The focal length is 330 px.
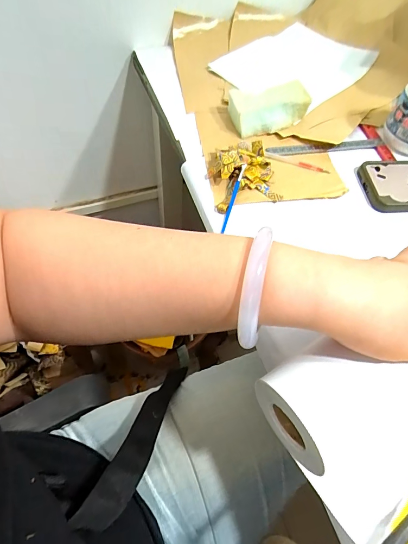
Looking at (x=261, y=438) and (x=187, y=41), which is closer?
(x=261, y=438)

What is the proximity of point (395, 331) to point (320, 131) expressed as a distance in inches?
13.88

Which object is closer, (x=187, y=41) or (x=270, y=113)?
(x=270, y=113)

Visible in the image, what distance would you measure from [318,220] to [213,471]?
1.035 ft

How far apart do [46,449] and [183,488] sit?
5.92 inches

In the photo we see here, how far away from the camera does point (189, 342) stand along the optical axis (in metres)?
0.763

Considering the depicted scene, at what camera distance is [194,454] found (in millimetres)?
368

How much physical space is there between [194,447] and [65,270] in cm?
26.5

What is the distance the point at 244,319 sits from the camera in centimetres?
20.7

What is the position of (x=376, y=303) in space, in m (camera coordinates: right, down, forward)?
(0.104, 0.019, 0.196)

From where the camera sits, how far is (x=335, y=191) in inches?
15.74

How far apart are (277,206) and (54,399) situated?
38.4cm

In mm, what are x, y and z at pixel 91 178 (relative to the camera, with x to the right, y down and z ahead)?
(-255, -212, 741)

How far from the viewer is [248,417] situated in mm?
380

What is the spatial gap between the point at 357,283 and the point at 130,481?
0.258 metres

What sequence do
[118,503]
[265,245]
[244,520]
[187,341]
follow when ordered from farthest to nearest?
[187,341]
[244,520]
[118,503]
[265,245]

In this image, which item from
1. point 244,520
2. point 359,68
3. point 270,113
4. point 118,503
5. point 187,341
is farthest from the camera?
point 187,341

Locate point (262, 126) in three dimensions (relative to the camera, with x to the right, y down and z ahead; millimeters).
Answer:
(79, -196, 440)

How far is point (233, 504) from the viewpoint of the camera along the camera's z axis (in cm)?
36.6

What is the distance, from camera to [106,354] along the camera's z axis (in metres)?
1.010

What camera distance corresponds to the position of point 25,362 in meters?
0.612

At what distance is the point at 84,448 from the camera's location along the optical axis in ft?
1.111
